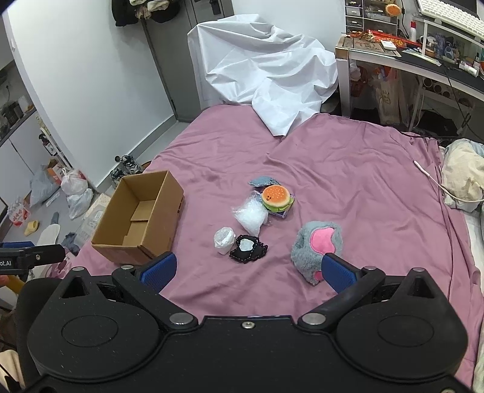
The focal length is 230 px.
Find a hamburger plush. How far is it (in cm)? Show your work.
Pixel: (276, 197)
Opposite edges: (264, 206), (288, 190)
Apparent size = √((288 − 264)² + (206 − 190)²) = 29 px
True size ≈ 5.1 cm
Distance = focal length × true size / apparent size = 230 × 5.1 / 29 = 40.4 cm
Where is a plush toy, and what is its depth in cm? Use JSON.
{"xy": [318, 238], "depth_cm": 31.1}
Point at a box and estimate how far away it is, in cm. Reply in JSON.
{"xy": [135, 231], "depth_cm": 48.6}
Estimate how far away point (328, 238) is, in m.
0.313
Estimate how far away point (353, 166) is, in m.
0.476
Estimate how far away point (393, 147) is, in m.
0.499
